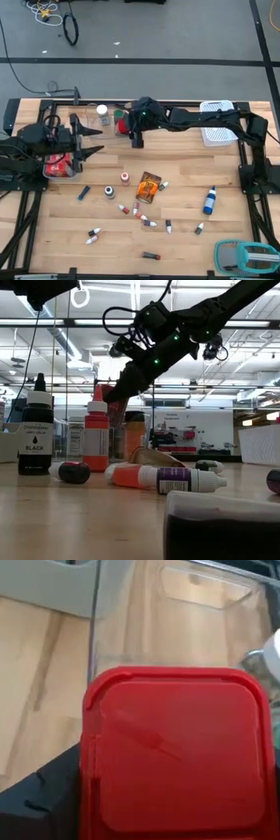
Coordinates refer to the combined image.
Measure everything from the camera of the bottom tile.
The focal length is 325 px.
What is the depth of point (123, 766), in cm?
7.3
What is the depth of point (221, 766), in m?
0.075
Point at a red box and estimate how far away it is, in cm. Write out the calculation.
Location: (177, 757)
Endpoints: (80, 766), (274, 766)
Size in the image = 274 - 80 = 194 px
Physical size ≈ 4.7 cm
Depth = focal length * physical size / size in the image = 325 * 4.7 / 194 = 7.9 cm
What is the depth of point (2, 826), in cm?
4.4
